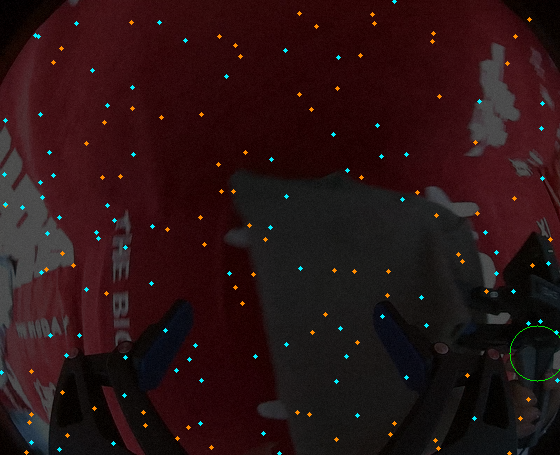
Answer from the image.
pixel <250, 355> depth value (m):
0.193
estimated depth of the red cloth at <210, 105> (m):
0.145
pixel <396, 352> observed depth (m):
0.080
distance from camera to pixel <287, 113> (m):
0.166
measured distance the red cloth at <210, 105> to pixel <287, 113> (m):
0.066
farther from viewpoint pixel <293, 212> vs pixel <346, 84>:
pixel <293, 212>
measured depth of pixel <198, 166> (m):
0.197
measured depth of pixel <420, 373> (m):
0.058
